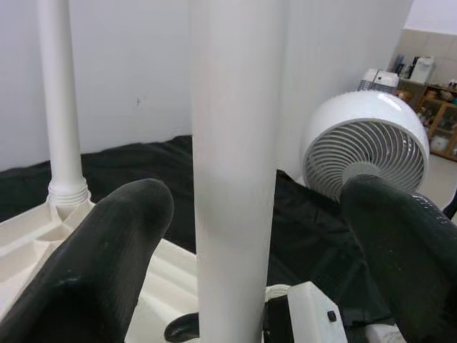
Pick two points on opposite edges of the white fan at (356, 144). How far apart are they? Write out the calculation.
Real size ≈ 23.5 cm
Edge pixels: (303, 151), (425, 135)
Size in the image = sqrt((425 - 303)^2 + (151 - 135)^2) = 123 px
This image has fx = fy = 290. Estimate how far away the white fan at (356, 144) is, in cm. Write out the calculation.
Distance from the camera = focal length * real size / size in the image = 290 * 23.5 / 123 = 55.4 cm
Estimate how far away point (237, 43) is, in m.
0.08
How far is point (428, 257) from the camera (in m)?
0.06
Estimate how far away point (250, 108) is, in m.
0.09
